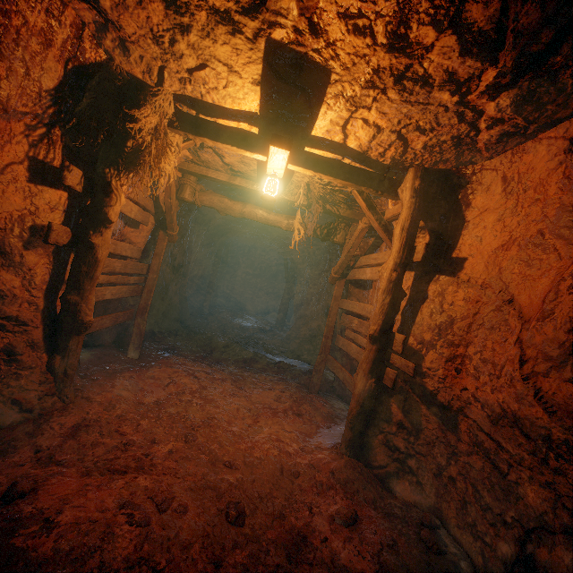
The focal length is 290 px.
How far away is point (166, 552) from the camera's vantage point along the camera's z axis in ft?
7.10

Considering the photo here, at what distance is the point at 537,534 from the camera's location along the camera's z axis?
230cm

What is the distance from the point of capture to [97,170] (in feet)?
12.1

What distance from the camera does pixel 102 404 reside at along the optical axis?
13.3ft

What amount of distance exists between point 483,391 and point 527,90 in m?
2.88

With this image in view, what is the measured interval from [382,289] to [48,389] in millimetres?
4597

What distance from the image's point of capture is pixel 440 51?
88.4 inches

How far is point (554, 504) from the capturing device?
220 cm

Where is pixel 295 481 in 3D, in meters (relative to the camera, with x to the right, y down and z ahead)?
(0.10, 2.40, 3.53)

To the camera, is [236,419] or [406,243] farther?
[236,419]

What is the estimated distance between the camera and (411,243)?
411 centimetres

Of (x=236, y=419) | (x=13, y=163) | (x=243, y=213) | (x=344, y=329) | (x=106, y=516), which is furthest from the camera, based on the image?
(x=344, y=329)

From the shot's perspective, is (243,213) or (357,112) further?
(243,213)

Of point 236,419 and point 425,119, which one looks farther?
point 236,419

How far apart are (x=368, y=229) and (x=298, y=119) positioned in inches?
100

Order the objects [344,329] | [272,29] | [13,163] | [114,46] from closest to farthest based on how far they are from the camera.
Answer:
[272,29] → [13,163] → [114,46] → [344,329]

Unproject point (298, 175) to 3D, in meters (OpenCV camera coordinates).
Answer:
(0.23, -2.14, 5.51)

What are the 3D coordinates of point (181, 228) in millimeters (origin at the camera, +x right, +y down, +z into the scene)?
(-3256, -1787, 8867)

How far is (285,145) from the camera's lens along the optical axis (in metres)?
3.72

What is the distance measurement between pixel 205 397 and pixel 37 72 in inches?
189

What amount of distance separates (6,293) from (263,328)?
441 inches

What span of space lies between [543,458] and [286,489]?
2.53 metres

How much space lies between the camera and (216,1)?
93.6 inches
